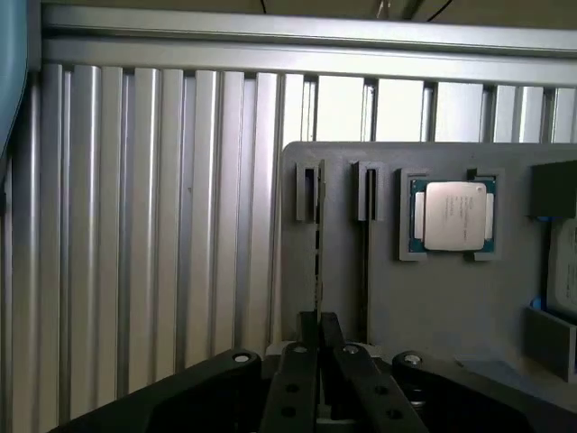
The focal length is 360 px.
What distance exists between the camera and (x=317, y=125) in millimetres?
233

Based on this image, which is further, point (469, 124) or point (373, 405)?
point (469, 124)

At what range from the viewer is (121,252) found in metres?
0.238

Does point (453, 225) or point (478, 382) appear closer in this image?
point (478, 382)

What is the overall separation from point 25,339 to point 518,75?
0.375 meters

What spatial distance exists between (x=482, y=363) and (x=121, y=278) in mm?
247

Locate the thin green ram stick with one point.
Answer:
[317, 252]

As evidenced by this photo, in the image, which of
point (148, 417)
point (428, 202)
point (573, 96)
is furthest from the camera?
point (573, 96)

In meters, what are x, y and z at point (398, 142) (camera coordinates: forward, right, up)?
(0.227, 0.071, 0.050)

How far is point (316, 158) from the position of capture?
227 millimetres

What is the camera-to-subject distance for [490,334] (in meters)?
0.232

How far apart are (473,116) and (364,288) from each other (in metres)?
0.134

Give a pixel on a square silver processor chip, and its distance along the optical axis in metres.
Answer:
(452,214), 0.215 metres

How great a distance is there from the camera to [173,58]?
0.231 m

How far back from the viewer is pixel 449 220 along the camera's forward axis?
0.705 ft

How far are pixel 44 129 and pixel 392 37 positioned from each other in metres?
0.238

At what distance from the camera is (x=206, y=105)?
0.233 metres

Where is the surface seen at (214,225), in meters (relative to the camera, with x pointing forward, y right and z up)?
(0.237, -0.049, -0.004)

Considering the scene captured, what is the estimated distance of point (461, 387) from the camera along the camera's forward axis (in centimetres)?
8.7
